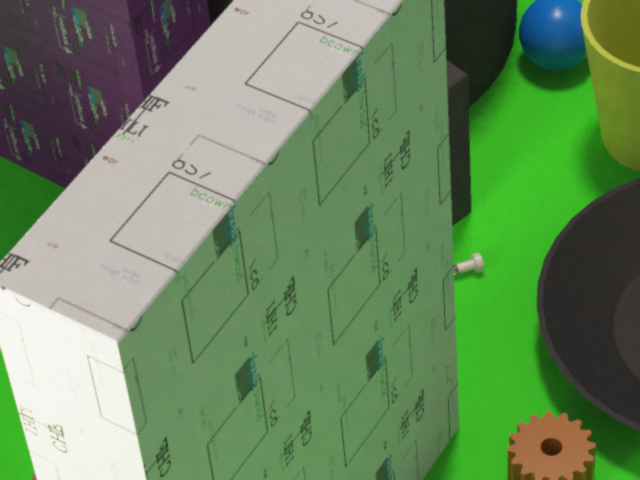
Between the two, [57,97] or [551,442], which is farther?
[57,97]

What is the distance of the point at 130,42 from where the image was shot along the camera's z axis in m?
1.084

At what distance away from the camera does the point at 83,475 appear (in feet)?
2.788

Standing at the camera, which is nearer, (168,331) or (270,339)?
(168,331)

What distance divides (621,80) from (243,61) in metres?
0.342

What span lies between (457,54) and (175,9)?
16.6 cm

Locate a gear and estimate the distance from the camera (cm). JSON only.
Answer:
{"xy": [551, 450], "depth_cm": 107.5}

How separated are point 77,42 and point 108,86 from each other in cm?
2.6

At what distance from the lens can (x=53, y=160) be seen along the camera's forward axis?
1203 millimetres

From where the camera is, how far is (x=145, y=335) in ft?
2.563

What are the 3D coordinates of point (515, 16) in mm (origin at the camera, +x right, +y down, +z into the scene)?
(104, -119, 1257)

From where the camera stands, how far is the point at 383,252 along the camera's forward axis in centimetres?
93.7

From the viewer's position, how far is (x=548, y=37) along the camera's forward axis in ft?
4.002

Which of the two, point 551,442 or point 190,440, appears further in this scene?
point 551,442

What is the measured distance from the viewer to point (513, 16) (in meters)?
1.244

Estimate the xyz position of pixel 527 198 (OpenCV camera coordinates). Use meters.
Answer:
(0.104, -0.021, 1.191)

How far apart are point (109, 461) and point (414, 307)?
0.665 ft

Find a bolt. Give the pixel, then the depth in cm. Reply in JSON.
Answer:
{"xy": [470, 264], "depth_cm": 115.7}

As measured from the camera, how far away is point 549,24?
48.00 inches
